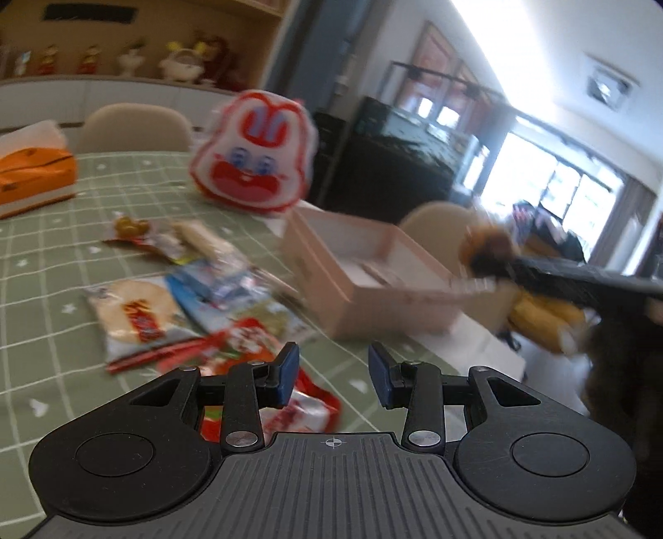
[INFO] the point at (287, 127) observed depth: 47.8 centimetres
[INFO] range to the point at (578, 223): 336.3 centimetres
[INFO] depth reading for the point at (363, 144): 225.6 centimetres
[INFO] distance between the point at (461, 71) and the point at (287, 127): 362.0 centimetres
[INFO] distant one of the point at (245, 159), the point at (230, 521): the point at (245, 159)
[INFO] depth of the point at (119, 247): 30.8 centimetres
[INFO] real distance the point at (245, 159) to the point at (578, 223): 469.2 centimetres
